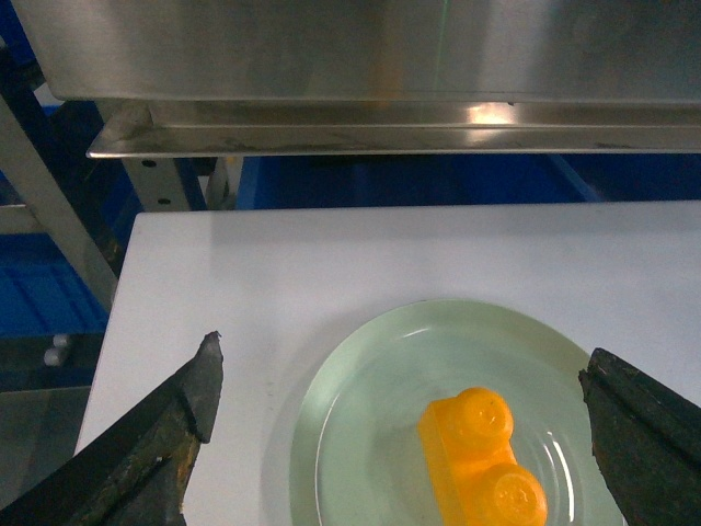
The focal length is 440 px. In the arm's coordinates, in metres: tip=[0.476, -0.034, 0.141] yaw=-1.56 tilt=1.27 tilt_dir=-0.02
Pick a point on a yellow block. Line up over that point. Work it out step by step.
Yellow block: pixel (482, 454)
Spot straight below the gripper: (364, 521)
Gap right in the picture ≈ 0.045 m
Gap up in the picture ≈ 0.013 m
Picture right, in the arm's axes = (cos(yaw), sin(yaw)) = (cos(-1.56), sin(-1.56)) = (0.011, -1.000)
Picture up, in the arm's axes = (-sin(yaw), cos(yaw)) = (1.000, 0.011)
Move = gap right * picture right + gap up * picture up = 0.045 * (0.011, -1.000) + 0.013 * (1.000, 0.011) = (0.013, -0.045) m
Goal = tip + move = (0.476, -0.034) + (0.013, -0.045) = (0.489, -0.079) m
Distance to move = sqrt(0.013^2 + (-0.045)^2) = 0.047 m
Already lined up (within 0.02 m)? 0.047 >= 0.02, so no
